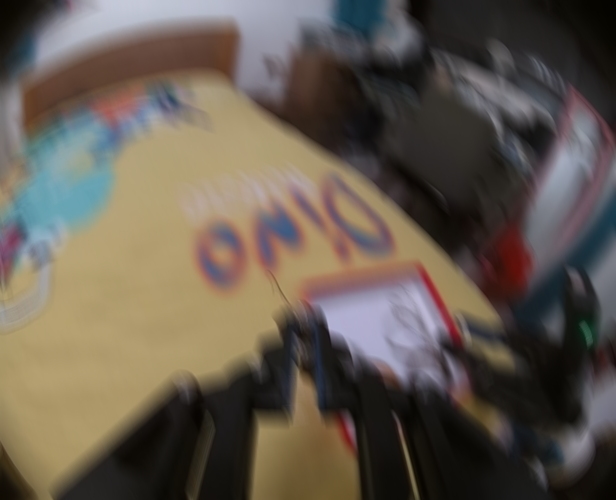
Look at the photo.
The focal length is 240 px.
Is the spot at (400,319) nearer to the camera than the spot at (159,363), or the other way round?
The nearer one is the spot at (159,363).
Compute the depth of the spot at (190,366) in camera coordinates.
The depth is 224 millimetres.
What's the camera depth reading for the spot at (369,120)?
About 1422 millimetres from the camera.
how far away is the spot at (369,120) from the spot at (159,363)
About 1747 millimetres.
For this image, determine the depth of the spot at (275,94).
I'd say 1545 millimetres.
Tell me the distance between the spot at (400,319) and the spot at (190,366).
Around 289 millimetres, point to point.
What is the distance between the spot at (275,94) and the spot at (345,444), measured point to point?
roughly 2044 millimetres
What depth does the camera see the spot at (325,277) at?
Maybe 346 millimetres.
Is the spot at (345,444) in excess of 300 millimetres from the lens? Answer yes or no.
No.
